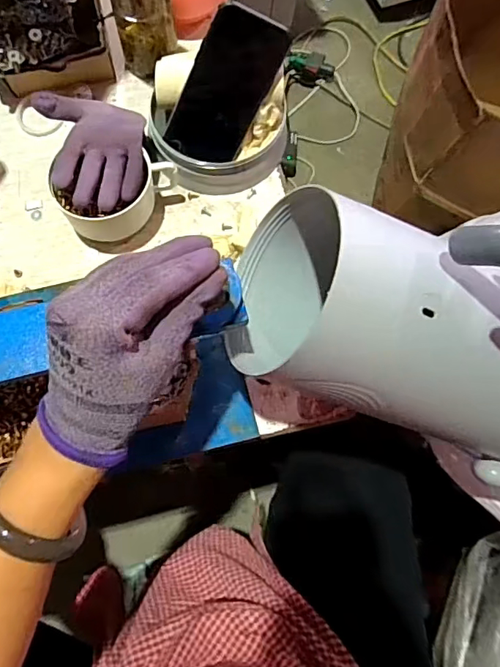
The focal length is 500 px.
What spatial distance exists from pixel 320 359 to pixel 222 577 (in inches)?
16.42

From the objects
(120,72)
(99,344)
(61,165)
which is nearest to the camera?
(99,344)

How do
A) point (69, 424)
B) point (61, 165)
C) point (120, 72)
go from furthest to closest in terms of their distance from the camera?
point (120, 72), point (61, 165), point (69, 424)

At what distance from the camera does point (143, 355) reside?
0.892ft

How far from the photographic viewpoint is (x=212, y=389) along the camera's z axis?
50.8 cm

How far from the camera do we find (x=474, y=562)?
66.6cm

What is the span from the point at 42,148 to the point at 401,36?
1.330 m

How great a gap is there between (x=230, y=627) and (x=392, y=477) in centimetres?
24.0

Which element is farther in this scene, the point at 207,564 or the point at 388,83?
the point at 388,83

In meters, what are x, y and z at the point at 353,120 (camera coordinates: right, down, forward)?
(0.291, -0.604, 1.363)

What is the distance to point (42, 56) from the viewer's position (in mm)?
520

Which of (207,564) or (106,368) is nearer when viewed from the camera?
(106,368)

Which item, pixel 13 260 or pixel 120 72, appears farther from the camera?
pixel 120 72

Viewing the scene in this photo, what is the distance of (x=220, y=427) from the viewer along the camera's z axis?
506mm

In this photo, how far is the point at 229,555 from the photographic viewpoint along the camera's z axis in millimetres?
684

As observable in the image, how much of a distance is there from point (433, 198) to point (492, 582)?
0.624 metres

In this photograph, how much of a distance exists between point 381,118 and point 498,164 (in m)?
0.592

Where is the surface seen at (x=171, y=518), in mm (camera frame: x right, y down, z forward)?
(-175, 387, 1142)

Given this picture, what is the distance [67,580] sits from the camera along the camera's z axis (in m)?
1.037

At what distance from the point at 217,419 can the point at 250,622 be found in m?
0.211

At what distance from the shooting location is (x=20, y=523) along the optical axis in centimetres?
29.1

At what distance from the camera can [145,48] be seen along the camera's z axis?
1.809 feet

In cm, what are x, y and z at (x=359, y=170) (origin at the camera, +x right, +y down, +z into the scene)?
(29.1, -43.8, 131.2)
